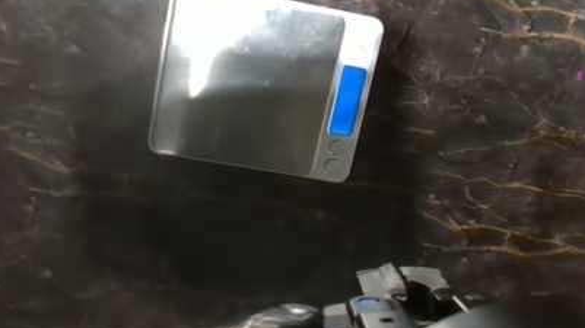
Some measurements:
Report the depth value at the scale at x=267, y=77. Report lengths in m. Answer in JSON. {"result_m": 0.397}
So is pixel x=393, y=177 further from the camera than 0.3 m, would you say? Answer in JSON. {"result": true}
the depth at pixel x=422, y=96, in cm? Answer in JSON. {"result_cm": 41.8}
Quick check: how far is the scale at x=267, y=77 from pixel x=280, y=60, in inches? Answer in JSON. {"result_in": 0.5}
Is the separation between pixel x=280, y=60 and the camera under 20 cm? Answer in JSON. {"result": false}
